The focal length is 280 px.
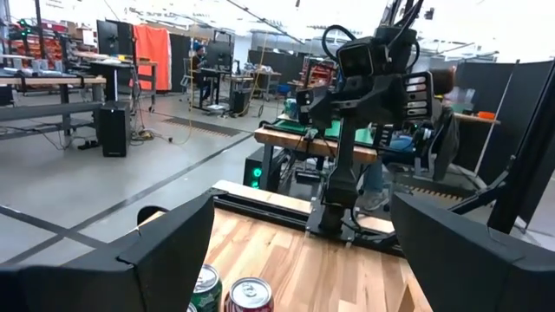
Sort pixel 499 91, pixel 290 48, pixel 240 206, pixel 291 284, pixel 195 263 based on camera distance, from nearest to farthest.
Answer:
pixel 195 263 < pixel 291 284 < pixel 240 206 < pixel 499 91 < pixel 290 48

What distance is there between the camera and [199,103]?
5775 millimetres

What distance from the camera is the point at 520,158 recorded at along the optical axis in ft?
1.92

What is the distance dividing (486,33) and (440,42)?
59.4 centimetres

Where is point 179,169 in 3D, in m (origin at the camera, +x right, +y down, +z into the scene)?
(-1.161, 0.130, 3.254)

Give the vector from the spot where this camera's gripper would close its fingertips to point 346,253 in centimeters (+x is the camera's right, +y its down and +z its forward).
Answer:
(15.6, 21.7, 58.4)

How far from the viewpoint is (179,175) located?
310.3cm

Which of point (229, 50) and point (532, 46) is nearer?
point (532, 46)

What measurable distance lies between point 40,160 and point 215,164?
1844 millimetres

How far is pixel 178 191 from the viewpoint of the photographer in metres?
2.77

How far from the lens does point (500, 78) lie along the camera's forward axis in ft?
11.89

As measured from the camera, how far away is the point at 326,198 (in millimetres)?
711

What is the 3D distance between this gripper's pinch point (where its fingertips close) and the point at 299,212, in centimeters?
73.7

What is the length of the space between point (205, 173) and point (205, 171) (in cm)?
8.9

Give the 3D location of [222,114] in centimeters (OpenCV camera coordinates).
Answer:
(-119.3, -91.2, 591.1)

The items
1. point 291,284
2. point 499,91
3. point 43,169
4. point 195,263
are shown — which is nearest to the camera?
point 195,263

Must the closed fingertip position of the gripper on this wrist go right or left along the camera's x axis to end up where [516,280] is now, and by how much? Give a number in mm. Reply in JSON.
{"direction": "right", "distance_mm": 38}

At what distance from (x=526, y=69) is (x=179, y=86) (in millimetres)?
5815

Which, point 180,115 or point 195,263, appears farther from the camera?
point 180,115

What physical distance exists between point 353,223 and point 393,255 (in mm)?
127

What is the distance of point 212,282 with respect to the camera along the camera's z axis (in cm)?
37.6

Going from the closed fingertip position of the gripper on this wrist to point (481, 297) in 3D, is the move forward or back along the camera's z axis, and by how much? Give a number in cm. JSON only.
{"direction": "back", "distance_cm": 4.4}

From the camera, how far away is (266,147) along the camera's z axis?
6.389ft

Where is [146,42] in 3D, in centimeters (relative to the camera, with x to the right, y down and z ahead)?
(-252.0, -221.6, 531.5)

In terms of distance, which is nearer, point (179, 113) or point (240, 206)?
point (240, 206)

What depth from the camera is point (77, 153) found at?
10.791 ft

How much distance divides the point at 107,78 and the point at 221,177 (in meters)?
2.19
